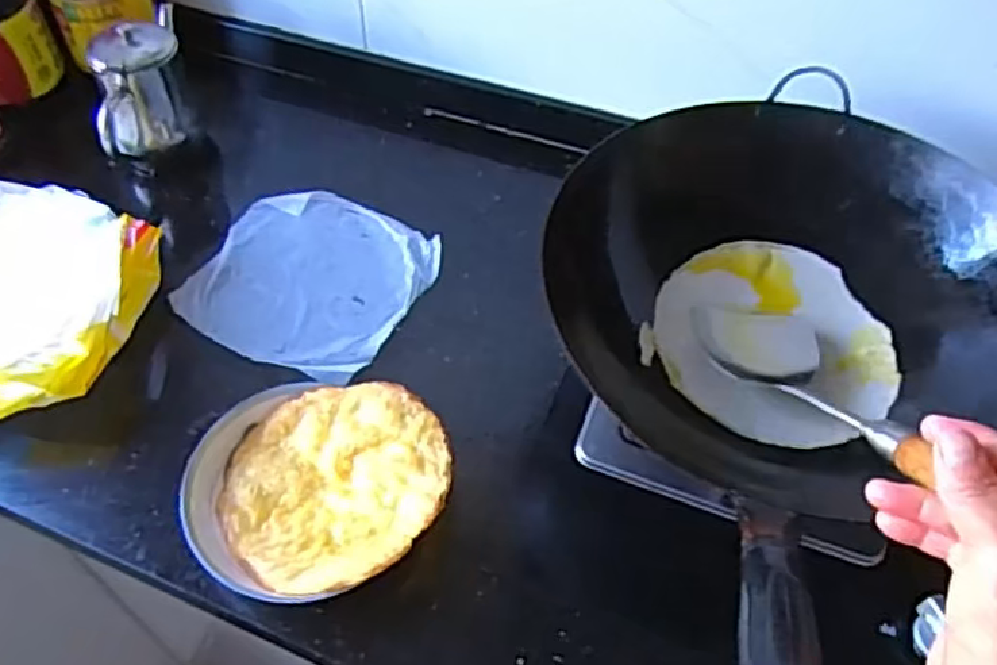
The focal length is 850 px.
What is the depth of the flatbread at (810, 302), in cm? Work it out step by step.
Edge pixels: (640, 350), (895, 350)
Real size ≈ 20.1 cm
Apparent size = 895 − 640 = 255 px
Distance = focal length × real size ÷ apparent size = 850 × 20.1 ÷ 255 = 67.0 cm
